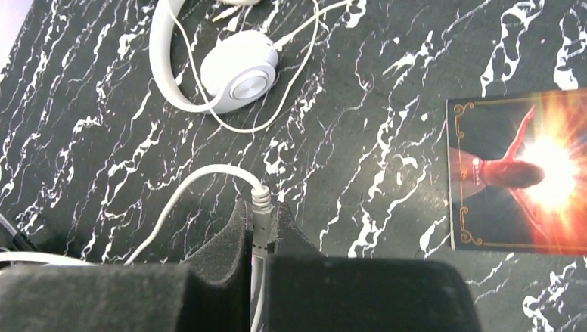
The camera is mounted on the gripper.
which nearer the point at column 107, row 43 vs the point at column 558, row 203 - The point at column 558, row 203.
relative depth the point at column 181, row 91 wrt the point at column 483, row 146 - 134mm.
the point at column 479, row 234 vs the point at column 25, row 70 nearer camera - The point at column 479, row 234.
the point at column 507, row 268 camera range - 303mm.
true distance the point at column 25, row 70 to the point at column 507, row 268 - 772mm.
